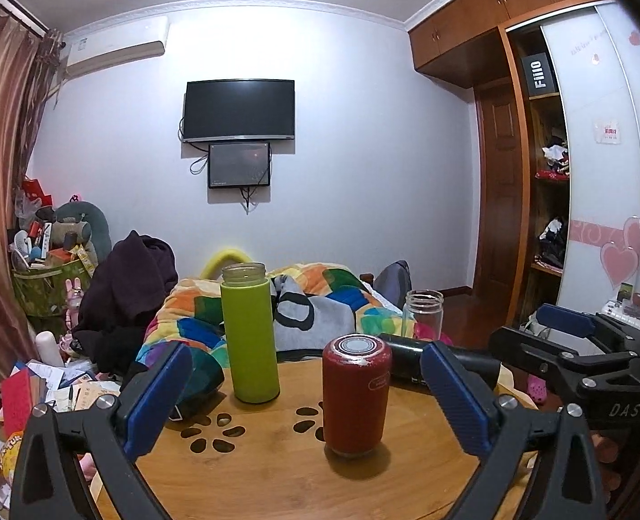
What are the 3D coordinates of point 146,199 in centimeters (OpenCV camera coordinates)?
(-114.2, -40.7, 154.1)

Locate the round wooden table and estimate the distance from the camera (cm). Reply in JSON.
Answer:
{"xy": [261, 490], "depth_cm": 18.3}

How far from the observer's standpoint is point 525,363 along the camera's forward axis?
102 millimetres

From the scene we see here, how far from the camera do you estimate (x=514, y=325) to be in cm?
132.9

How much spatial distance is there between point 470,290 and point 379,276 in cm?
115.3

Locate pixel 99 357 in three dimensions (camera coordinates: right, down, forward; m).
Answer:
(-0.656, 0.292, 0.591)

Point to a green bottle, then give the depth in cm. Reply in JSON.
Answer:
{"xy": [249, 333], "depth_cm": 31.1}

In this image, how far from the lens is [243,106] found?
1547 mm

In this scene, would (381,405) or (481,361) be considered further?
(481,361)

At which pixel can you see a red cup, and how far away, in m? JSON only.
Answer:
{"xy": [355, 395], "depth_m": 0.203}

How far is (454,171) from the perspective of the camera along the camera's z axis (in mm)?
2197

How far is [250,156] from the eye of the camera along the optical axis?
5.368 feet

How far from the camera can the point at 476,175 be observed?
7.362ft

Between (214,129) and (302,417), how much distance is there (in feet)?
5.665

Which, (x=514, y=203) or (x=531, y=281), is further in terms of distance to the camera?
(x=514, y=203)

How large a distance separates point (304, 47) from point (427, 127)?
1.187 m

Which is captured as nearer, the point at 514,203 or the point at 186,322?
the point at 186,322

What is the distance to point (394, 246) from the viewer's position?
2148 mm

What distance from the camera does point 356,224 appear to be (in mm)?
2013

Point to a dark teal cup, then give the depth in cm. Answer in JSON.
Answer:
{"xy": [199, 378], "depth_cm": 29.5}

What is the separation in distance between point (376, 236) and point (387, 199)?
300mm
